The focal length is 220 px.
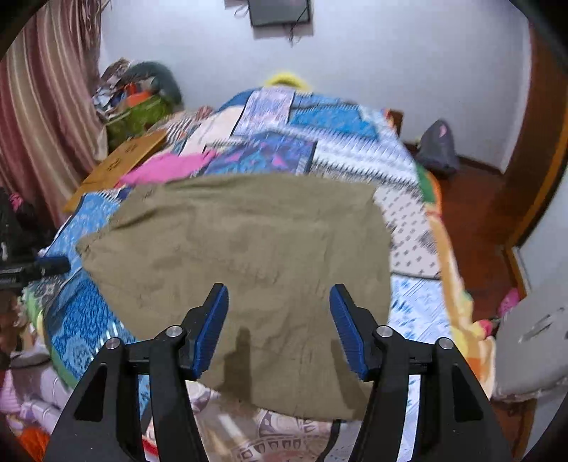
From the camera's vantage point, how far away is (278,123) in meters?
0.613

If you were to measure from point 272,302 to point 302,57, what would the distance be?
1611mm

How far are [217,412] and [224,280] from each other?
11.1 cm

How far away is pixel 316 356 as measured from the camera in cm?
14.7

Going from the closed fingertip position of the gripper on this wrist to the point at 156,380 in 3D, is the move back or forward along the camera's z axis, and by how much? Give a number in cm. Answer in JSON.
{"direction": "back", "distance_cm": 8.1}

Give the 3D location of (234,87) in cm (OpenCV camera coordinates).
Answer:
(-32.9, -113.5, 138.5)

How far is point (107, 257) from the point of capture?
0.621ft

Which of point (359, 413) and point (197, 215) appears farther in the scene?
point (197, 215)

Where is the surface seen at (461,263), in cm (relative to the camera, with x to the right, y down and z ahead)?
(91.2, 13.6, 79.6)

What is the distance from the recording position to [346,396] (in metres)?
0.122

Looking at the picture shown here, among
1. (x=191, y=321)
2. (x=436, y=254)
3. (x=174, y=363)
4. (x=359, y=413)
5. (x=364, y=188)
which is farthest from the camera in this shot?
(x=364, y=188)

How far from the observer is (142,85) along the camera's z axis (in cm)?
119.6

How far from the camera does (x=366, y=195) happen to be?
315mm

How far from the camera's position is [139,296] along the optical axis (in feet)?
0.530

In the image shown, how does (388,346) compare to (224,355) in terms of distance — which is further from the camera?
(224,355)

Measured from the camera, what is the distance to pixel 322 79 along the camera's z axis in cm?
124.2

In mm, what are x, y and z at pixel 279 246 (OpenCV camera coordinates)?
(2, 11, 228)

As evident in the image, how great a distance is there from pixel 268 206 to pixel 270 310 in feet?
0.507

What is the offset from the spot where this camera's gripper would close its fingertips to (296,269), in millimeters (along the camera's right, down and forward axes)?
(17, -4, 83)

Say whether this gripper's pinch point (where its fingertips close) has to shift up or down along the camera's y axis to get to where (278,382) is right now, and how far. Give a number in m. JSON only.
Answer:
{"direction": "down", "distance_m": 0.069}

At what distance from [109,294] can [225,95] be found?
1.750m

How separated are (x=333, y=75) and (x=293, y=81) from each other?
29.3 cm

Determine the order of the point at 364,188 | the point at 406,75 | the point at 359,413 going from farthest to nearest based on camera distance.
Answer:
1. the point at 406,75
2. the point at 364,188
3. the point at 359,413

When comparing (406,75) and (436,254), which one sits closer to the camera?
(436,254)

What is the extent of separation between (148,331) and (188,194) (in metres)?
0.203

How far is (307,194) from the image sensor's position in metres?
0.311

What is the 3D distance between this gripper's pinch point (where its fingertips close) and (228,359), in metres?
0.066
